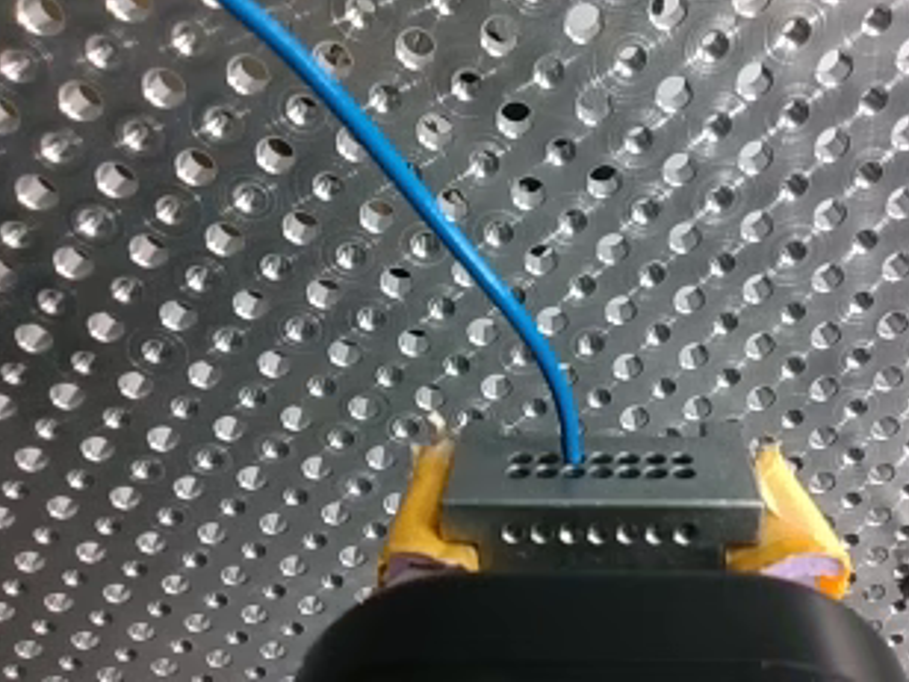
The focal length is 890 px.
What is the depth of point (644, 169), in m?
0.232
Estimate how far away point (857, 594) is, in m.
0.335
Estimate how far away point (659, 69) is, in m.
0.218
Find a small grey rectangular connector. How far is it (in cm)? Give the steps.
Position in the image: (650, 509)
Edges: (444, 497), (759, 497)
Apparent size = 759 - 444 = 315 px
Actual size ≈ 4.3 cm
Distance = focal length · actual size / apparent size = 890 · 4.3 / 315 = 12.1 cm
